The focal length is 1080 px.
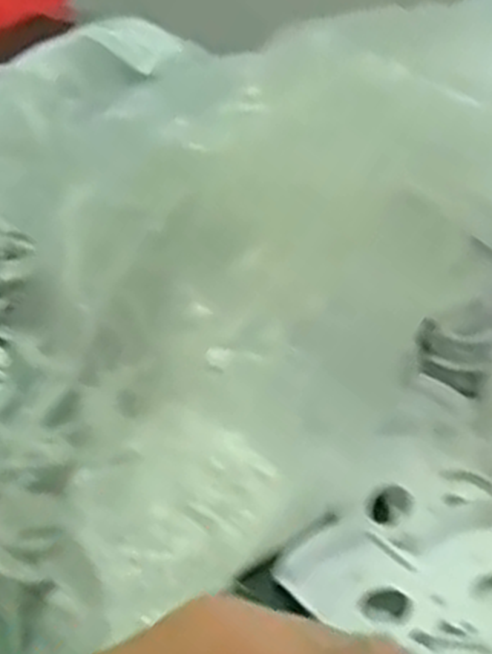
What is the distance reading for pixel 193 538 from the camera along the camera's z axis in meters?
0.437

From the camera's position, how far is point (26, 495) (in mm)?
561

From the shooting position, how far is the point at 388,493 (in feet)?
1.879

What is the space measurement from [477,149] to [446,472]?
0.556ft

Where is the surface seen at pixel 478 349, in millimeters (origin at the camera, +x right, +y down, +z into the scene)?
(141, 15, 670)

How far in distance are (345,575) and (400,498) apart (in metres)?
0.066

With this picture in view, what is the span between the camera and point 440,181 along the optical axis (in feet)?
1.905

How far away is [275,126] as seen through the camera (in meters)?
0.586

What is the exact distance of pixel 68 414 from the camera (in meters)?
0.587

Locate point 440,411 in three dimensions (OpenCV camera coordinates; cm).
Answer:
(10.6, 4.7, 59.7)

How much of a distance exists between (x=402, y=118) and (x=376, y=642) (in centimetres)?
35.2

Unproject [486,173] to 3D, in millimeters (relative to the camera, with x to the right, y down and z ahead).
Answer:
(124, -78, 583)

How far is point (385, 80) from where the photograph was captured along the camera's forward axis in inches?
23.28

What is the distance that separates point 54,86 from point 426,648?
46.2cm

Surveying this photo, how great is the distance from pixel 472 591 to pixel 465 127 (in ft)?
0.789

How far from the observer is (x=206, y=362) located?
52.3 cm

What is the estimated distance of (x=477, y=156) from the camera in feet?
1.919
